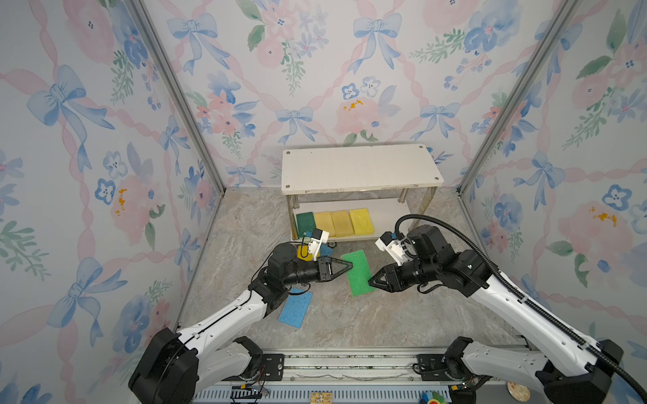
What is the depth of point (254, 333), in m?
0.82
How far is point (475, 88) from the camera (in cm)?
90.0
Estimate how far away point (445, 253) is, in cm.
53.9
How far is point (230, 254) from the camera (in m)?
1.00
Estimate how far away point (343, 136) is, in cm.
105.2
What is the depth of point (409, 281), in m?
0.60
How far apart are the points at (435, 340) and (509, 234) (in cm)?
49.5
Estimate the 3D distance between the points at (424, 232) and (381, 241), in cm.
13.5
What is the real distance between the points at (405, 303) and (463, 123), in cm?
73.9
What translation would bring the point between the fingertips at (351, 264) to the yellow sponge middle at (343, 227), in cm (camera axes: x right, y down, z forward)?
-0.5, -9.3, 28.3
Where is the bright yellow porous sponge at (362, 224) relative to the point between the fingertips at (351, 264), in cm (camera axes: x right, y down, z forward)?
7.2, -10.3, 29.6
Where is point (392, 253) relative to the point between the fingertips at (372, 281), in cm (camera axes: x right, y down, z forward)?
4.1, -8.4, -5.2
